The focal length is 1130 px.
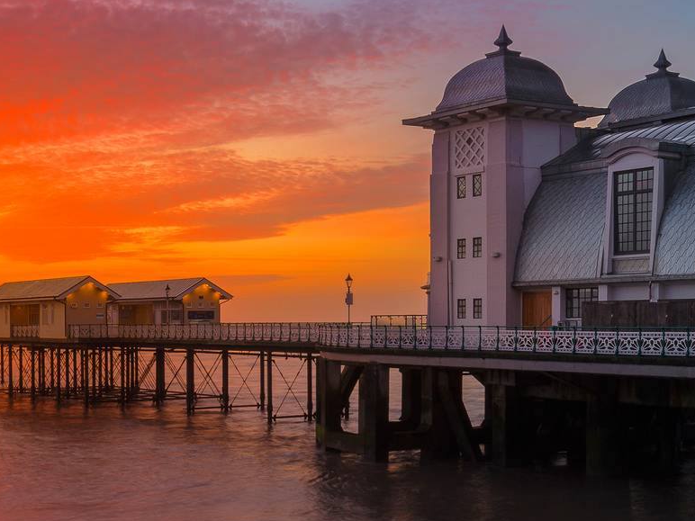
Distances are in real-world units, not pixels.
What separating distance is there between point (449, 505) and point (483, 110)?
18.5 metres

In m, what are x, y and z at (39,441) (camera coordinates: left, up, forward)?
(15.12, -8.91, 54.28)

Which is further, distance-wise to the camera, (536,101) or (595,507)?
(536,101)

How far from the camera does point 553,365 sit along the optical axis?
36921 mm

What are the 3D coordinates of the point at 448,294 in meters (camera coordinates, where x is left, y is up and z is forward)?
(-4.21, -1.45, 49.42)

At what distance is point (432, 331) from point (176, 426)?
22.8 meters

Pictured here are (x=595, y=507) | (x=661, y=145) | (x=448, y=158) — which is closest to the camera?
(x=595, y=507)

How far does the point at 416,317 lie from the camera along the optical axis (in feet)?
160

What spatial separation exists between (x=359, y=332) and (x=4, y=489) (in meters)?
15.3

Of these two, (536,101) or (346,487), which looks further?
(536,101)

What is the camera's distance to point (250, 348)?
2393 inches

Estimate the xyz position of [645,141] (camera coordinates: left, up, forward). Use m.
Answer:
(-10.69, 4.35, 43.00)

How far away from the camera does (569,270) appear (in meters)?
44.9

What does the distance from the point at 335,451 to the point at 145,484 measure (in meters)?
9.28

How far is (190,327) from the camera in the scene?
70.9 meters

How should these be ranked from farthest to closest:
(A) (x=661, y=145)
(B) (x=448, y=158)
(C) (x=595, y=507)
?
(B) (x=448, y=158), (A) (x=661, y=145), (C) (x=595, y=507)

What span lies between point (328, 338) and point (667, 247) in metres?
14.4

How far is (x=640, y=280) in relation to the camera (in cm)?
4215

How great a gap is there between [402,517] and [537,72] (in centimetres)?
2224

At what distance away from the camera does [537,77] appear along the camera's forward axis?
4798cm

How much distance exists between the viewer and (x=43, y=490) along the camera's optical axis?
39304 mm

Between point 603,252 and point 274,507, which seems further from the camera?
point 603,252

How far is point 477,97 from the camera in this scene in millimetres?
47701
